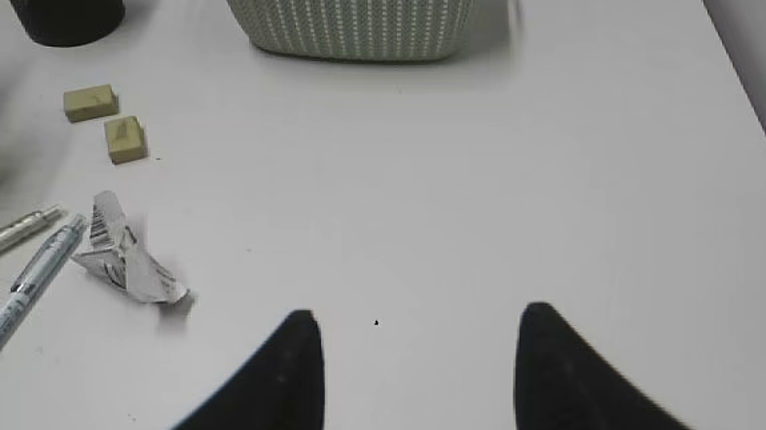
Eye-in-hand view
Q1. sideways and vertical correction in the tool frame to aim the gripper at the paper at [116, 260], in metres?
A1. left by 0.175 metres, down by 0.109 metres

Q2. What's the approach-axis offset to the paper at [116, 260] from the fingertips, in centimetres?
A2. about 24.7 centimetres

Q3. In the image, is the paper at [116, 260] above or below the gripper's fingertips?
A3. above

